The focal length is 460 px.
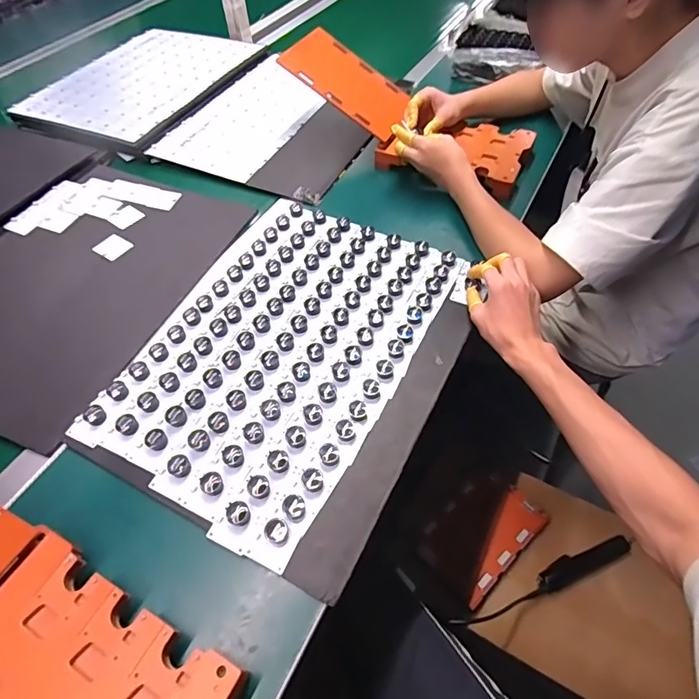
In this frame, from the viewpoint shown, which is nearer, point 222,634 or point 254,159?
point 222,634

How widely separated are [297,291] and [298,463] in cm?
25.6

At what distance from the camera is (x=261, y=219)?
757 mm

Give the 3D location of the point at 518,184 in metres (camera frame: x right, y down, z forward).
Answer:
(0.288, -0.282, 0.794)

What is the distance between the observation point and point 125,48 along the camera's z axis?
42.42 inches

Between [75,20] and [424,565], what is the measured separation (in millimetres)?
2437

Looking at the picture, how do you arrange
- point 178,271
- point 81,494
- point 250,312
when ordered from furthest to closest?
1. point 178,271
2. point 250,312
3. point 81,494

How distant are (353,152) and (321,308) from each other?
0.390 m

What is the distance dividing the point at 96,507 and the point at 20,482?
0.321ft

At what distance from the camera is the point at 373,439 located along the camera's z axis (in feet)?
1.736

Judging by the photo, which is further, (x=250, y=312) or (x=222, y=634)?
(x=250, y=312)

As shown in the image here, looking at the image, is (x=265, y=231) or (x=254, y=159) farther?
(x=254, y=159)

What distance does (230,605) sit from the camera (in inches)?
17.29

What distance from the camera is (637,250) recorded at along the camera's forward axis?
561 mm

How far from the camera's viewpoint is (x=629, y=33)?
535mm

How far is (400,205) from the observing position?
31.72 inches

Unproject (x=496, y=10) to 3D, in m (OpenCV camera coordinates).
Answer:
(0.331, -0.763, 1.045)

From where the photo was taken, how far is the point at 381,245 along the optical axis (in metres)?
0.708

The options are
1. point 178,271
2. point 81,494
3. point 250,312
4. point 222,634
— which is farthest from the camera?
point 178,271

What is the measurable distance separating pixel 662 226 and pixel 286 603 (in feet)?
1.898

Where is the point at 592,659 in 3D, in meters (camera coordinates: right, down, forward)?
(0.418, 0.533, 0.799)

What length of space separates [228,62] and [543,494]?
1.152 metres

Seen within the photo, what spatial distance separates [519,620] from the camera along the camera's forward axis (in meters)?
0.835
